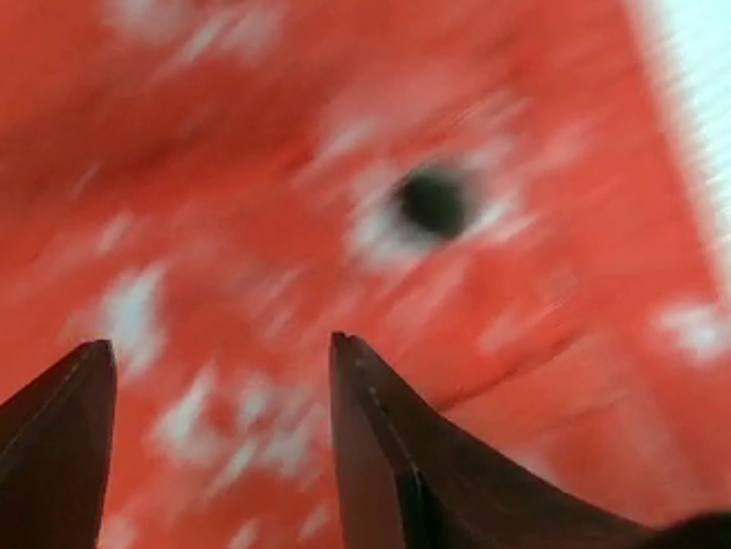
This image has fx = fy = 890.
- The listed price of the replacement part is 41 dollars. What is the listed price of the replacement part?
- 41 dollars
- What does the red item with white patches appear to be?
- It appears to be a piece of patterned fabric.
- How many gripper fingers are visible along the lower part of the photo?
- Two gripper fingers are visible.
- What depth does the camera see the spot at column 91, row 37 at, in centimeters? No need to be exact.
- 22 centimeters.
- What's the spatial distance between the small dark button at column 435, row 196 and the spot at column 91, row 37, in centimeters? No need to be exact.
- 9 centimeters.
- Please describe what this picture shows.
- The picture is a blurred close-up of red, cloth-like material with white patches and one dark round spot, with two dark gripper fingers at the bottom and a white area at the upper right.
